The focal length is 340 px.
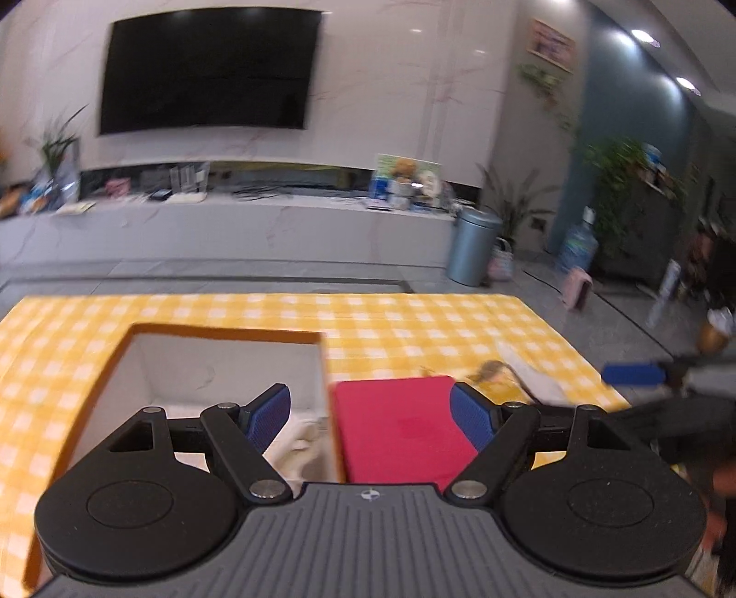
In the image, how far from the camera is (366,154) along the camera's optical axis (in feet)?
5.934

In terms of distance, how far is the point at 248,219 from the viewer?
159.5 centimetres

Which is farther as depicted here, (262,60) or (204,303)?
(262,60)

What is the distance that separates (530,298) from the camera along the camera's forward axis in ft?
6.069

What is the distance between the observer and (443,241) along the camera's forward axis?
6.250ft

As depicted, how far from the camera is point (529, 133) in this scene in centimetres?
193.7

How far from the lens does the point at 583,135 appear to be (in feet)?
6.598

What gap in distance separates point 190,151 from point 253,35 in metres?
0.710

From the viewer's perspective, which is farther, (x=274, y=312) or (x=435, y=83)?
(x=435, y=83)

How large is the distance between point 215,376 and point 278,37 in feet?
5.634

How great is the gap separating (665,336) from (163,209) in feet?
10.511

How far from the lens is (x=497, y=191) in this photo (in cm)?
210.0

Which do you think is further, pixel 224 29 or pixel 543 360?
pixel 224 29

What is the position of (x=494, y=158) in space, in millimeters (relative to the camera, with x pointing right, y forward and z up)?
(808, 1985, 970)

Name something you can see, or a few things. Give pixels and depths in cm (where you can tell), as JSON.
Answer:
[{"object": "yellow checked cloth", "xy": [414, 322], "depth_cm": 61.3}, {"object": "red box", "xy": [400, 428], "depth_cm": 24.9}, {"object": "yellow packet", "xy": [499, 379], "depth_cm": 42.0}, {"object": "cream cloth", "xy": [304, 441]}, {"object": "long white TV bench", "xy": [230, 229], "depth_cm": 159.5}, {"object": "orange-rimmed open box", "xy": [221, 333], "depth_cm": 32.3}]

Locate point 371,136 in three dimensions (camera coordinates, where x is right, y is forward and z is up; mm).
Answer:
(12, 1758, 954)

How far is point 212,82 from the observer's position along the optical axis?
1.312 meters

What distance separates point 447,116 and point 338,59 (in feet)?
2.354
